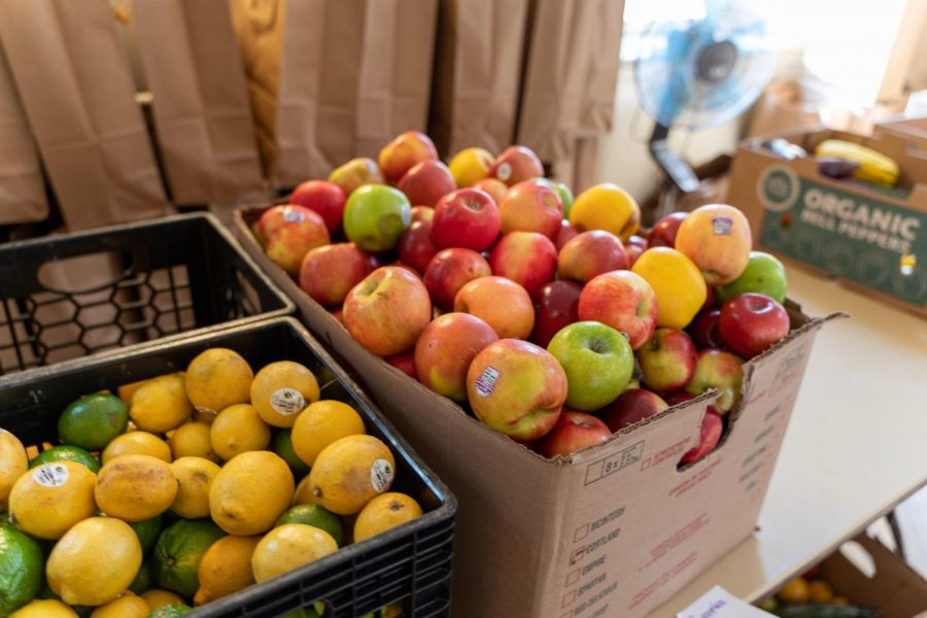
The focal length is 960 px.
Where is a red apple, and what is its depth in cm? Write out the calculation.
Pixel: (516, 388)
Edge pixels: (477, 354), (555, 423)
Size in pixels = √((555 - 477)² + (423 - 354)²) = 104 px
Physical size ≈ 7.9 cm
Depth = focal length × physical size / size in pixels = 960 × 7.9 / 104 = 72.9 cm
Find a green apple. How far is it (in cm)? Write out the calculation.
Pixel: (592, 364)
Edge pixels: (581, 321), (604, 406)
Size in pixels = √((604 - 581)² + (406 - 321)²) = 88 px
Physical size ≈ 6.9 cm
Depth = focal length × physical size / size in pixels = 960 × 6.9 / 88 = 75.3 cm
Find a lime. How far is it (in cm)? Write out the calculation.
Pixel: (182, 554)
Edge pixels: (164, 587), (202, 519)
Size in pixels = √((202 - 164)² + (587 - 519)²) = 78 px
Physical size ≈ 5.8 cm
Depth = focal length × physical size / size in pixels = 960 × 5.8 / 78 = 71.4 cm
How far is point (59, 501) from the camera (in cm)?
68.9
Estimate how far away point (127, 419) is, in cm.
81.1
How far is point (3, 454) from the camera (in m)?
0.72
